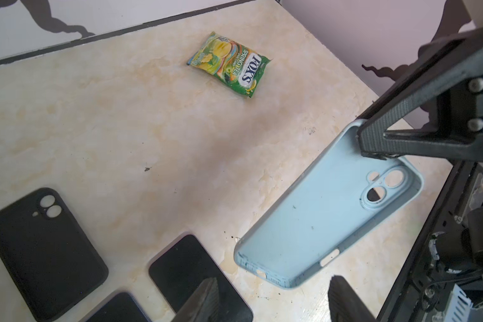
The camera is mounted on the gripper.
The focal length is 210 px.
Query: In the wrist camera image, does the black case at (46,254) need to be moved right or left to be at the light-blue phone case at (320,225)?
Result: right
Query: Is the black case at (46,254) supposed to come closer to the camera or go farther from the camera to get to the light-blue phone case at (320,225)?
Result: closer
